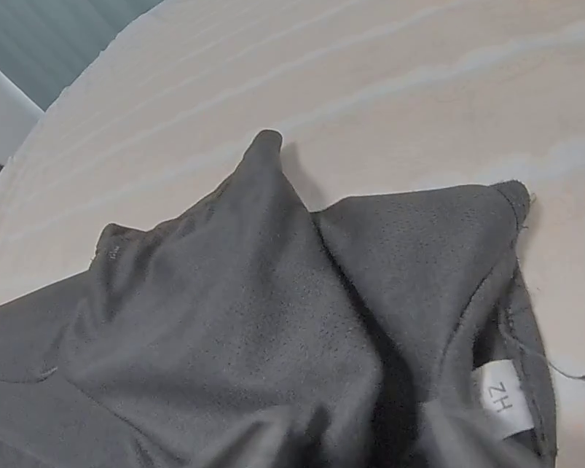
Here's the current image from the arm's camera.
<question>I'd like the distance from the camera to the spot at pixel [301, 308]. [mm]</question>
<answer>Around 149 mm.</answer>
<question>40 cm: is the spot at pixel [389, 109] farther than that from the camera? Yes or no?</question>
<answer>no</answer>
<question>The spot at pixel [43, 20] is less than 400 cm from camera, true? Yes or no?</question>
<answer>yes</answer>
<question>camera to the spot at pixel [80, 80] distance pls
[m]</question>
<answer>Its depth is about 1.054 m.</answer>
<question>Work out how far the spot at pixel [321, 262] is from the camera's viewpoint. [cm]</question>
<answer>It's roughly 15.7 cm from the lens.</answer>
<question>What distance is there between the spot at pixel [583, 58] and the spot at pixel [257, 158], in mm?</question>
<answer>It's about 177 mm.</answer>
